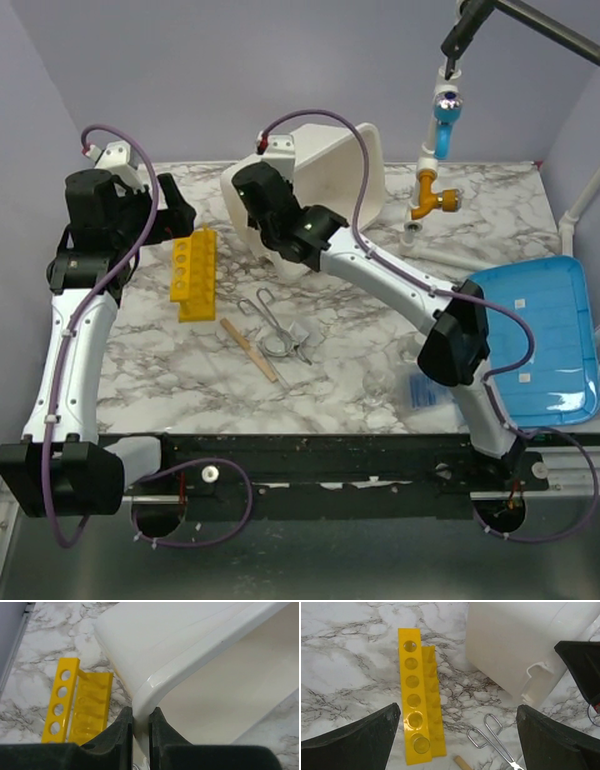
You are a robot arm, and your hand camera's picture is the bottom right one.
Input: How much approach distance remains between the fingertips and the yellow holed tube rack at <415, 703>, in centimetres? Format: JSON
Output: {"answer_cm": 10.6}
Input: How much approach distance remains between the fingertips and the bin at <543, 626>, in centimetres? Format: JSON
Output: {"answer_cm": 13.6}
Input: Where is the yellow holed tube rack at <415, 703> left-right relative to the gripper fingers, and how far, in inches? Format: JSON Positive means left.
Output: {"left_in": 3.1}
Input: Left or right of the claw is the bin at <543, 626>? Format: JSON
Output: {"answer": "right"}
